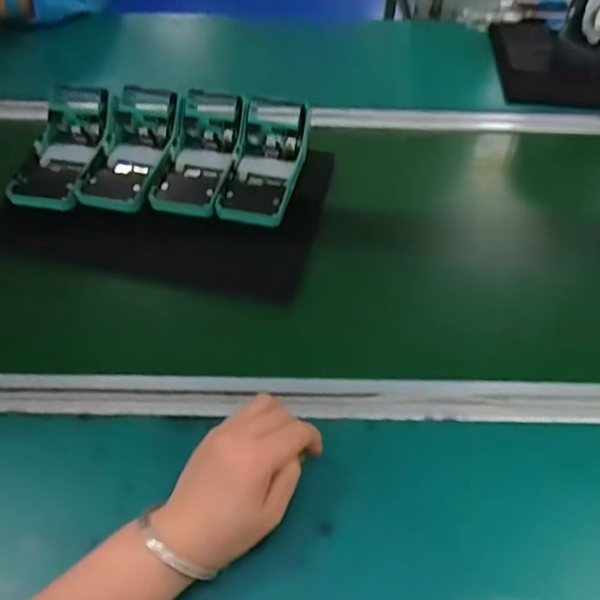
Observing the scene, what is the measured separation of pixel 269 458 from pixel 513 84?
2.385 feet

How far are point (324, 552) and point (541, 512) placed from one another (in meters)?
0.170

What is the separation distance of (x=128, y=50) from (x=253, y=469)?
0.917 meters

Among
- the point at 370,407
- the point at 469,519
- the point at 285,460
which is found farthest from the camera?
the point at 370,407

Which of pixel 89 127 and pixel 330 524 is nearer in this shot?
pixel 330 524

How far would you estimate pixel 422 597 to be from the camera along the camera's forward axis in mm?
385

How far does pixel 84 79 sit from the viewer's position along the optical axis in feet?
3.230

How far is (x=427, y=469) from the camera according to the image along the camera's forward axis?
1.446ft

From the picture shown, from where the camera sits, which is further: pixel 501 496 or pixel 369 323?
pixel 369 323

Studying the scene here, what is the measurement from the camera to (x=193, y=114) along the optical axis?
2.195 feet

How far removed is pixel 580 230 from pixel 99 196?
0.606 metres

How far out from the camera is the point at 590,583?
15.55 inches

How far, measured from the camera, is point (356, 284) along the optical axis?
69.3 centimetres

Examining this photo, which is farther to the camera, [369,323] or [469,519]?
[369,323]

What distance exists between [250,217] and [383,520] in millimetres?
332

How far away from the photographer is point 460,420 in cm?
46.8

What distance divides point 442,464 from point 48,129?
0.594 metres

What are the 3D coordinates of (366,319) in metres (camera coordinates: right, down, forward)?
(0.082, 0.024, 0.695)

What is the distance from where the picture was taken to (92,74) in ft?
3.284

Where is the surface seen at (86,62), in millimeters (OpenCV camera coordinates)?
(-386, -428, 1008)

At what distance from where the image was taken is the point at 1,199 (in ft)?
1.951

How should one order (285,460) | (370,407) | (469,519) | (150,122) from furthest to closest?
(150,122), (370,407), (469,519), (285,460)

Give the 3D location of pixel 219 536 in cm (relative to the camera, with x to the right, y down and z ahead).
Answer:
(-5.1, 15.0, 35.5)
